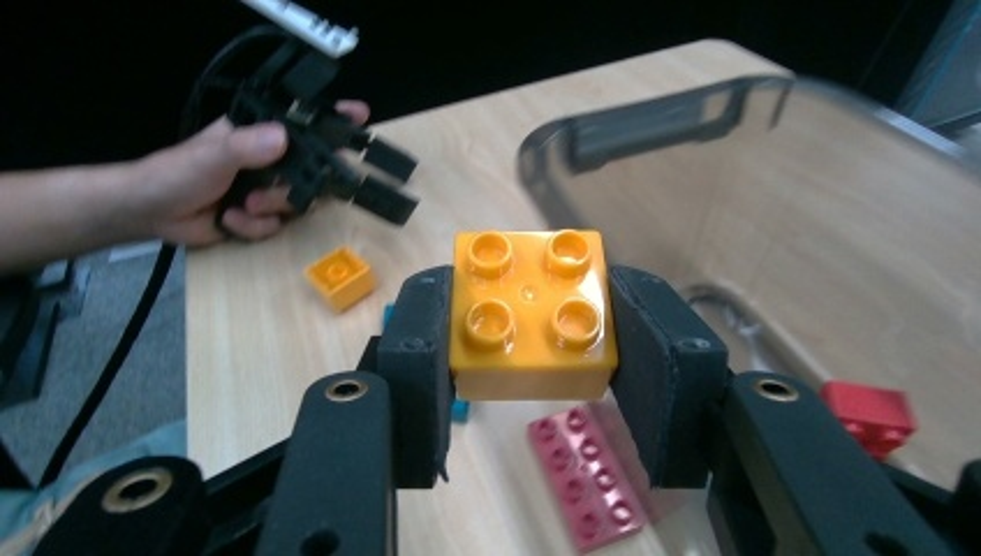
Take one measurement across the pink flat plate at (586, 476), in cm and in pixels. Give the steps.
Real span ≈ 3.4 cm
Edge pixels: (553, 490), (619, 462)
Span in pixels = √((619 − 553)² + (490 − 462)²) = 72 px
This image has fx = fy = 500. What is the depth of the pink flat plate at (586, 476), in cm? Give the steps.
Depth = focal length × real span / span in pixels = 500 × 3.4 / 72 = 23.6 cm
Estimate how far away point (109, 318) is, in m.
1.22
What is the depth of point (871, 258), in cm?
23.6
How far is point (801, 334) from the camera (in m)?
0.29
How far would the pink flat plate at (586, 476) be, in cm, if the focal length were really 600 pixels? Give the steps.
Depth = focal length × real span / span in pixels = 600 × 3.4 / 72 = 28.3 cm
